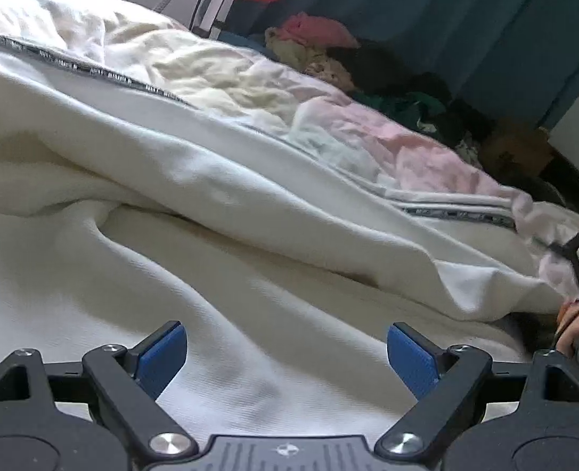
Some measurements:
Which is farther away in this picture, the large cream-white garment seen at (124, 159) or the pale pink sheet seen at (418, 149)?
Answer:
The pale pink sheet.
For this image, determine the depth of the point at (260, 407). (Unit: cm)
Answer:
19.3 centimeters.
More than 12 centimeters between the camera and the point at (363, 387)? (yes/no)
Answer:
Yes.
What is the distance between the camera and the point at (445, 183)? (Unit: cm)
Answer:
57.6 centimeters.
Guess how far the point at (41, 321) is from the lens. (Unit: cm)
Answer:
16.4 centimeters.
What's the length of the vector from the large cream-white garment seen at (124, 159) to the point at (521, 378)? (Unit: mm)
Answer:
233 millimeters.
